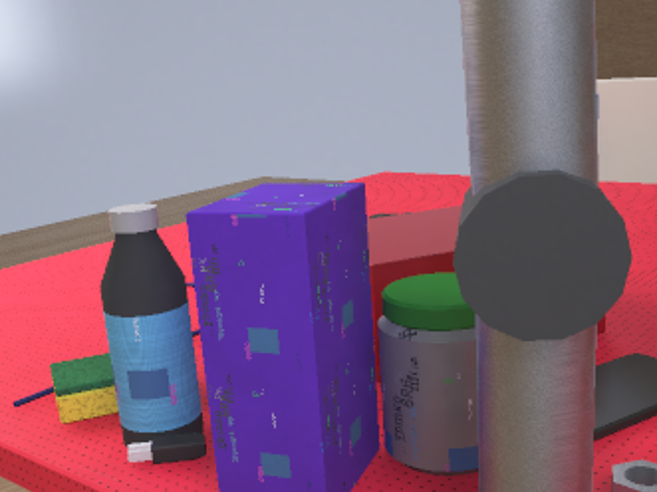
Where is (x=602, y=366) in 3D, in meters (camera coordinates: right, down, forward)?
(0.202, 0.089, 0.606)

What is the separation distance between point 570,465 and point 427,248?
1.049 ft

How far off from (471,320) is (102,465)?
25.4cm

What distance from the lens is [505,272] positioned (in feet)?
0.998

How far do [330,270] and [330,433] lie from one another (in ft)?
0.286

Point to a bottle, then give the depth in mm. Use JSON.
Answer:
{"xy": [149, 330], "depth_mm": 517}

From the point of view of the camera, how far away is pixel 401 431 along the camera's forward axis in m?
0.481

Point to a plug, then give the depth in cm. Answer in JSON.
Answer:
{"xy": [169, 449], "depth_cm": 51.7}

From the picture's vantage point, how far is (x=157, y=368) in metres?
0.524

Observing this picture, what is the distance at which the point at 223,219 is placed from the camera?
16.40 inches

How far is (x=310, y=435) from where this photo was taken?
0.428m

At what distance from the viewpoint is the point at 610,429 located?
0.512m

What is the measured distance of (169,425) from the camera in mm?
533

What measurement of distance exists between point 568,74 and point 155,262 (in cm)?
30.2

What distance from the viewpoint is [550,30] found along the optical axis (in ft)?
0.963

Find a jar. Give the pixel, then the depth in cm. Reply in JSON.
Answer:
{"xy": [429, 375], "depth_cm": 46.2}

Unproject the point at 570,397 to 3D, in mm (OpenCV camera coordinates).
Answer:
(96, 60, 325)
